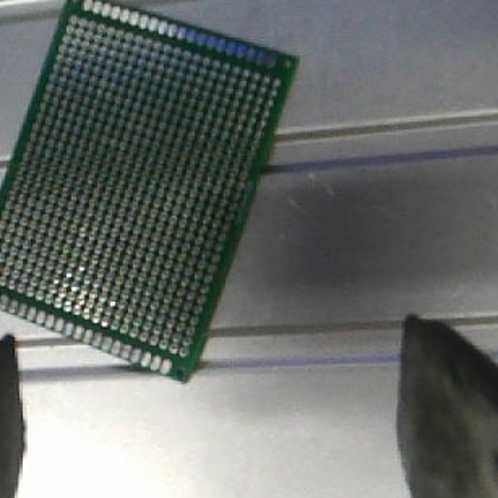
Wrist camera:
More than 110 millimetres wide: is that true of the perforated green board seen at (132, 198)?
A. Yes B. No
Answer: B
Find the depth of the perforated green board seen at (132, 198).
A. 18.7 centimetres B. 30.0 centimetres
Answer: A
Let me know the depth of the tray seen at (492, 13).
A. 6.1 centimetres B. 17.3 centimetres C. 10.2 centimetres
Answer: B
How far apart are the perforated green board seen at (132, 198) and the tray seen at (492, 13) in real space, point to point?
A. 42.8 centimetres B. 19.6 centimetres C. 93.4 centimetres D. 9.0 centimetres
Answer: D
